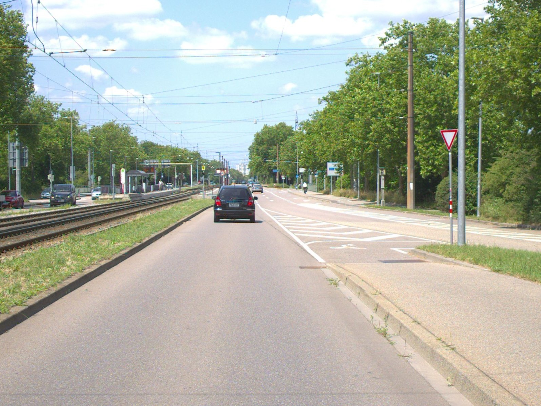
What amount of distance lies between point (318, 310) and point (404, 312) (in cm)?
166

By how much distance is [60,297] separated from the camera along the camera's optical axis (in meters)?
14.7

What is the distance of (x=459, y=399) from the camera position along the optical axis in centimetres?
827

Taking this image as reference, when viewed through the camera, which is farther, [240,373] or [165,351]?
[165,351]

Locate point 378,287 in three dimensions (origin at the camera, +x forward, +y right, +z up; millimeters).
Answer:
(15627, 1457, -1131)

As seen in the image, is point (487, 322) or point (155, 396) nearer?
point (155, 396)

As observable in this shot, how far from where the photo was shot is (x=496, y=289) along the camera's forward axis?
48.0 ft

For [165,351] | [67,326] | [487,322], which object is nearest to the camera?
[165,351]

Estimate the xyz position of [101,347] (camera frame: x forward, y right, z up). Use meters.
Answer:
(10.79, -1.57, -1.34)

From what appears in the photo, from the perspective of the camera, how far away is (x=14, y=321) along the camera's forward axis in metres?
11.9

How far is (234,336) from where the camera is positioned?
37.9ft

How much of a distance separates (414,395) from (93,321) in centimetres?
518

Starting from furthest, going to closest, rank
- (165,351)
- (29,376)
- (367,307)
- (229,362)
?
(367,307)
(165,351)
(229,362)
(29,376)

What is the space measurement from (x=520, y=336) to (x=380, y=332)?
189cm

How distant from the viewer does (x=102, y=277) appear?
18493 mm

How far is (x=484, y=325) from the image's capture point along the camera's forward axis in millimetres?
11201

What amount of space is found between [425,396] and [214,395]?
1.53m

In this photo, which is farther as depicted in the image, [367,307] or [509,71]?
[509,71]

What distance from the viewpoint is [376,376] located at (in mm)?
9232

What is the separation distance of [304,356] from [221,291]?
6.17 meters

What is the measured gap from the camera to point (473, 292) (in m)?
14.3

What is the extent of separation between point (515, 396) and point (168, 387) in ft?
8.46

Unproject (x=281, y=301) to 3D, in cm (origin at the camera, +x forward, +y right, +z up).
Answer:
(1513, 15, -128)
